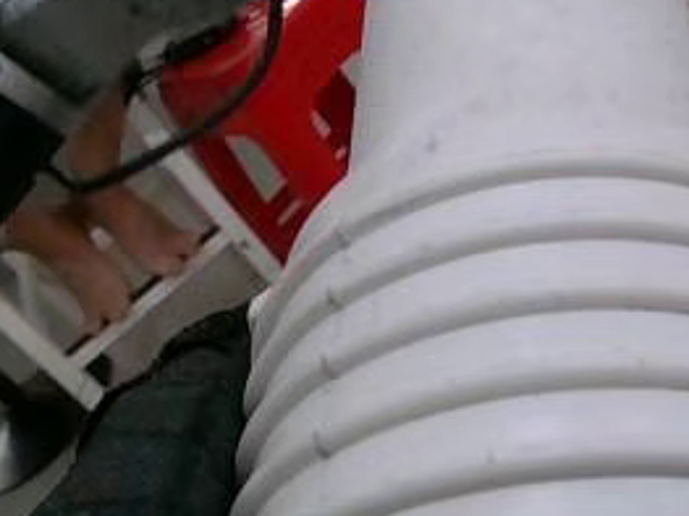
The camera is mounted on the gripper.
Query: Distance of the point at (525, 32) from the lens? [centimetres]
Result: 8.4cm
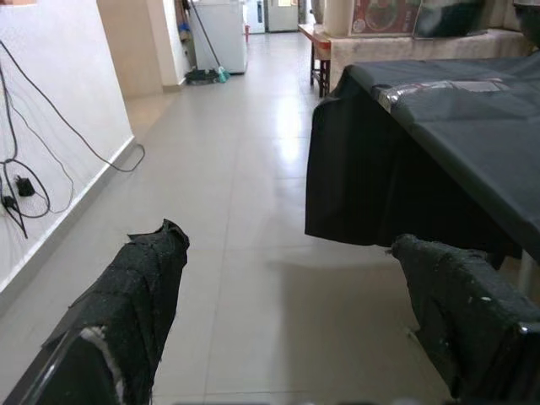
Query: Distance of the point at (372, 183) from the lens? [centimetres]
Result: 84.8cm
